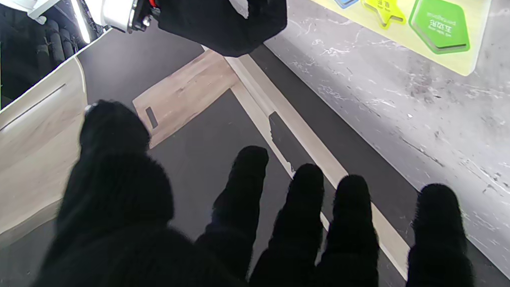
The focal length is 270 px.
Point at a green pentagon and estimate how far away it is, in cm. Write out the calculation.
Pixel: (439, 23)
Opposite edges: (410, 17), (468, 36)
Span in pixels = sqrt((468 - 410)^2 + (36 - 17)^2) = 61 px
True span ≈ 4.4 cm
Depth = focal length * true span / span in pixels = 270 * 4.4 / 61 = 19.5 cm
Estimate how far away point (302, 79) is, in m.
0.650
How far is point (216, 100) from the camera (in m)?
0.740
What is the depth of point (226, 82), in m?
0.755
